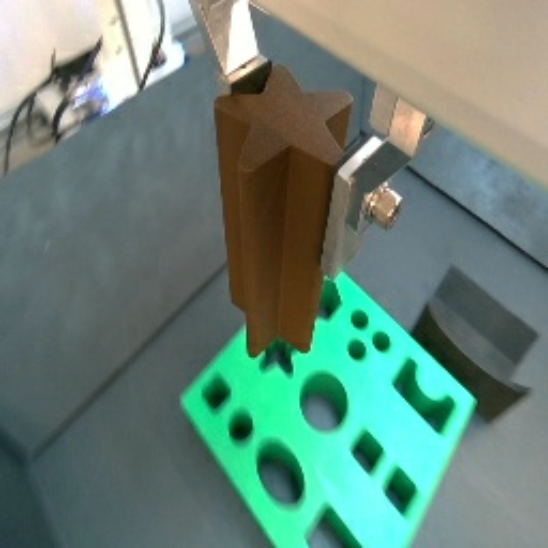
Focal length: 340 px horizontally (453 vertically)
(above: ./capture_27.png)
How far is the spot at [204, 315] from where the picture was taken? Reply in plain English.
Roughly 46.7 centimeters.
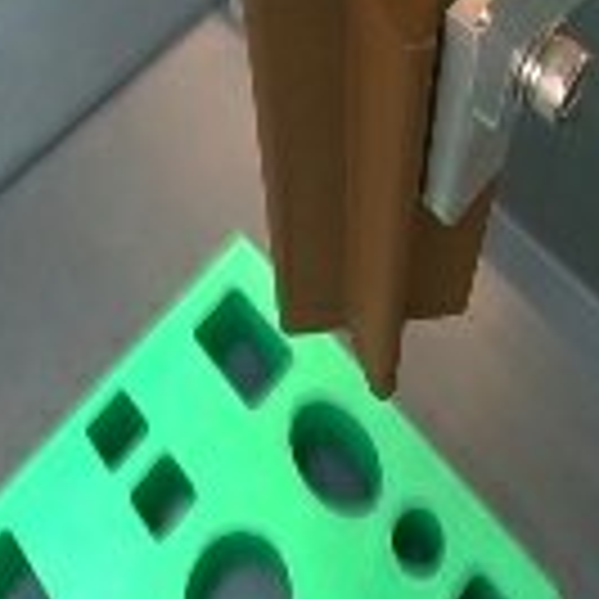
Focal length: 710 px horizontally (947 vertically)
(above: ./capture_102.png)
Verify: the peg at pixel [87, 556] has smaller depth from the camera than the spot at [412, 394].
yes
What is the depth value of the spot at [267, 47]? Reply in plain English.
Close to 12.7 centimeters.
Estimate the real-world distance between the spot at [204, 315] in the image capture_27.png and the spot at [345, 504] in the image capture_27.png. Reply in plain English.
25.2 centimeters or so.
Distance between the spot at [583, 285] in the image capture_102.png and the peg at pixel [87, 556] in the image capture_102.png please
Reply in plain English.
I'd say 32.8 centimeters.
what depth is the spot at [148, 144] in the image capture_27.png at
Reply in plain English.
Around 35.8 centimeters.
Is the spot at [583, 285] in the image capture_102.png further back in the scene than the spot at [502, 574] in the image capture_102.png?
yes
